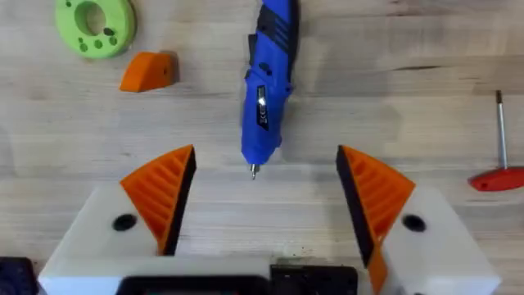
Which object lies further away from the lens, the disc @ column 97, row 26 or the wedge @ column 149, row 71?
disc
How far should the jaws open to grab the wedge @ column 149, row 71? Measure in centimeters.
4.2
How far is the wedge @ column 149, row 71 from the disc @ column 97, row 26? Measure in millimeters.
122
